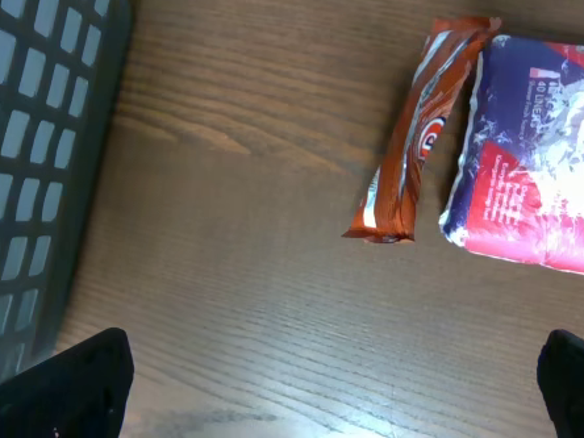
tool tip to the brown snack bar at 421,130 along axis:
21.0 cm
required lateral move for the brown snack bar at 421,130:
Right
